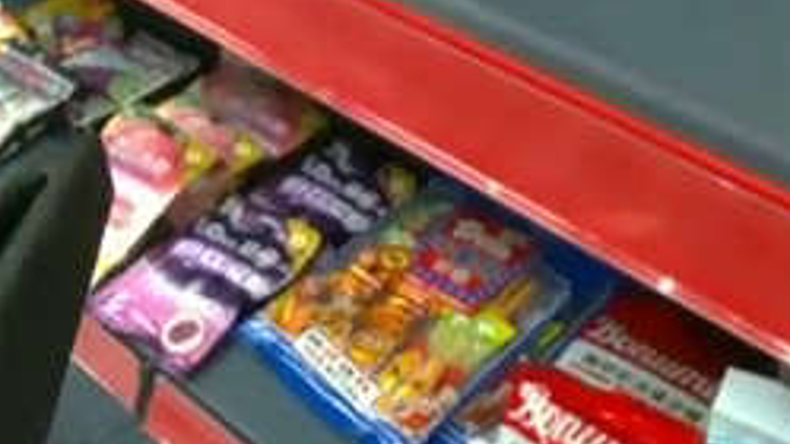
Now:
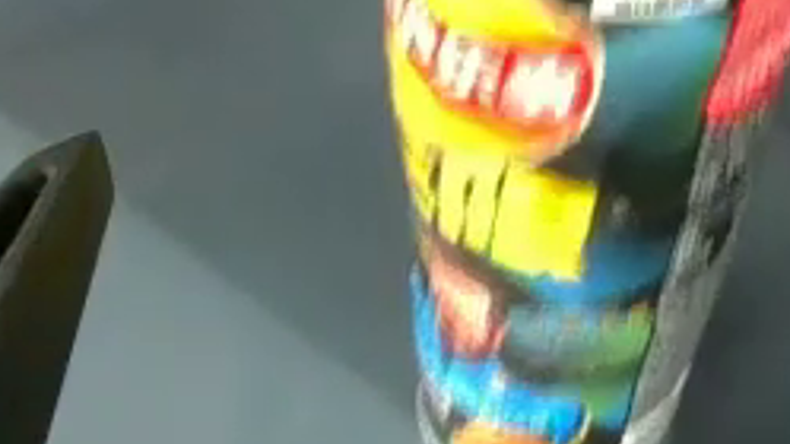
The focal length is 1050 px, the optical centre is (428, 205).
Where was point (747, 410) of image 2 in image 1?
out of view
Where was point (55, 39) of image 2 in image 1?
out of view
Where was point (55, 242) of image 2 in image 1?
on the gripper
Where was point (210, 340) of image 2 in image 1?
out of view
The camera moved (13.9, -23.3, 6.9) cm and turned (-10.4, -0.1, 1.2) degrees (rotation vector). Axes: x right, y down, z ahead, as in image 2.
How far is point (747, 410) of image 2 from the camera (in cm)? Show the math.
Match in image 1: out of view, so can't triangulate
Depth by eye ≈ 27.2 cm
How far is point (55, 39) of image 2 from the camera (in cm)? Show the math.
Match in image 1: out of view, so can't triangulate
Depth by eye ≈ 36.3 cm
